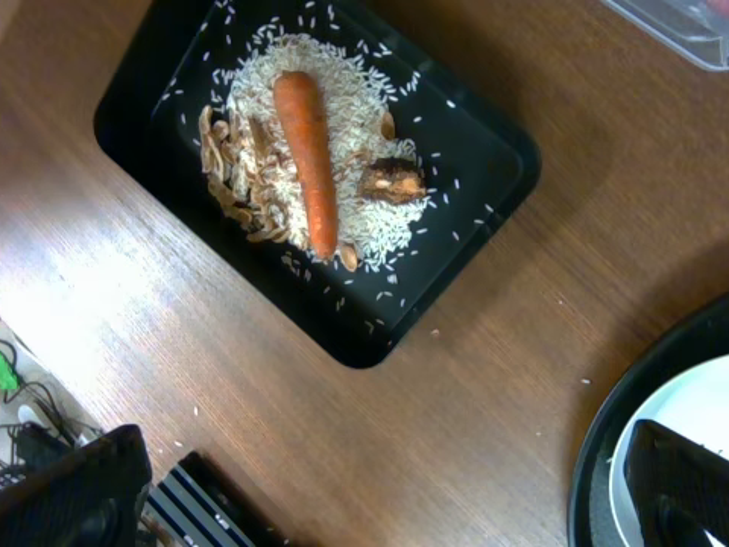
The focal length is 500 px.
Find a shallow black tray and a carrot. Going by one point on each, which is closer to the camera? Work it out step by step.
Shallow black tray: pixel (163, 85), depth ≈ 37.0 cm
Carrot: pixel (296, 98), depth ≈ 31.9 cm
Compare the depths: 31.9 < 37.0
Answer: carrot
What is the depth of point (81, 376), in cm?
44.4
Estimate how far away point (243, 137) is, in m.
0.352
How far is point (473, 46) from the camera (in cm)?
31.7
